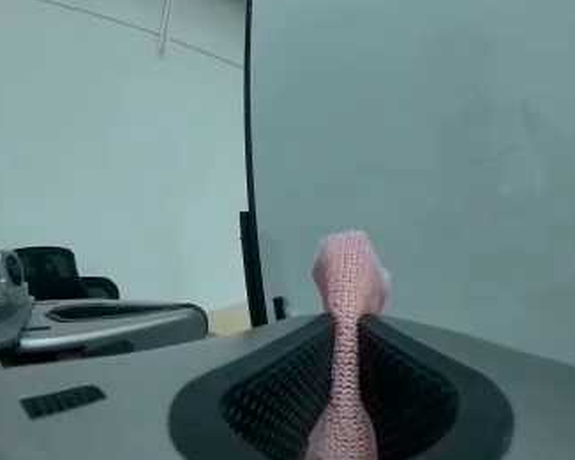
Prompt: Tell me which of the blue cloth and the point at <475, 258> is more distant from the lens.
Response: not found

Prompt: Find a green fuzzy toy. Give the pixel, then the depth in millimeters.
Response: not in this picture

Prompt: Of the two, the point at <466, 321> and the cloth, which one is farther back?
Response: the point at <466, 321>

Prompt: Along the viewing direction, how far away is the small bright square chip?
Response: not found

